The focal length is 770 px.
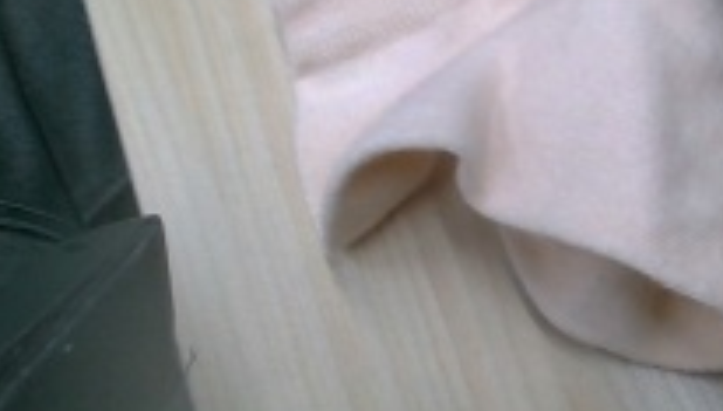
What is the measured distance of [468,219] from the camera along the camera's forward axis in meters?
0.15

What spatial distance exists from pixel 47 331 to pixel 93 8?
0.474 ft

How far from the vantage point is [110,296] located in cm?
8.0

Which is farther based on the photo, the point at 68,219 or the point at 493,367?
the point at 68,219

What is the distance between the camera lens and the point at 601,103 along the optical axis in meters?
0.12

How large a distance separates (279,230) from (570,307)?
6.3 centimetres

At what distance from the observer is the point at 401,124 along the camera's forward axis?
128 millimetres

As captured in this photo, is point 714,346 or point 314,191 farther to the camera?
point 314,191

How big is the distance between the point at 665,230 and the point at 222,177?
0.316ft

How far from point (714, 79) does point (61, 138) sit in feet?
0.86

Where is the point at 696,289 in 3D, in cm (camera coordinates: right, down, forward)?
(4.9, 1.2, 10.7)

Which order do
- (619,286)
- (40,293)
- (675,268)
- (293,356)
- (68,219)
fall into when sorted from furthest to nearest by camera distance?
1. (68,219)
2. (293,356)
3. (619,286)
4. (675,268)
5. (40,293)

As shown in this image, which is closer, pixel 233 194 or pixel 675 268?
pixel 675 268

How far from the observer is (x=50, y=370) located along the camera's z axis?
70 mm

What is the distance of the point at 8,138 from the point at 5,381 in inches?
10.42

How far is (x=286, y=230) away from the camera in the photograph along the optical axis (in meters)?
0.16

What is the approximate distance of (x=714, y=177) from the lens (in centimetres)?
11.4

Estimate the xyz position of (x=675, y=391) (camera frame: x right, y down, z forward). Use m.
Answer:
(0.055, 0.032, 0.128)

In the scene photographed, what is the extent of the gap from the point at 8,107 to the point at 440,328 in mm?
230

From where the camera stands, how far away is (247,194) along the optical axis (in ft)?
0.55

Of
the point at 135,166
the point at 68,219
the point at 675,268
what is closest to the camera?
the point at 675,268

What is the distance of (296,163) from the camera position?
165 mm

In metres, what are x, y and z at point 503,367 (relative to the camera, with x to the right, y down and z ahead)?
(0.027, 0.030, 0.139)
